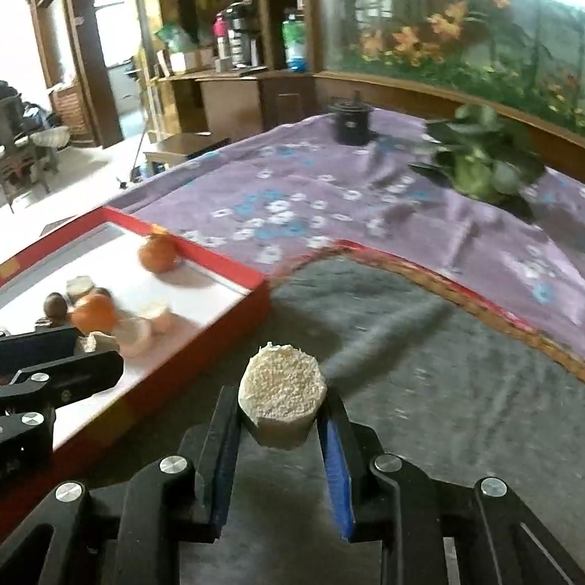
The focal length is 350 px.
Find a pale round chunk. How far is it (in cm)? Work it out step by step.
Position in the image: (283, 397)
Opposite edges: (259, 444), (300, 349)
Apparent size = √((300 - 259)² + (444 - 349)²) = 103 px
True size ≈ 3.3 cm
Depth = focal length × true size / apparent size = 350 × 3.3 / 103 = 11.2 cm
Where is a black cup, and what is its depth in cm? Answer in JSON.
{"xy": [351, 124], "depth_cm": 48.5}
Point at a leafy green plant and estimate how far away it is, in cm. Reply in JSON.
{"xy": [478, 164], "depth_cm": 33.0}
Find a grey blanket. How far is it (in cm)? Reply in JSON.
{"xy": [469, 393], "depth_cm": 19.3}
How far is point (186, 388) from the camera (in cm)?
21.0
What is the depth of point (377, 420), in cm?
19.0
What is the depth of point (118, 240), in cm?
34.7
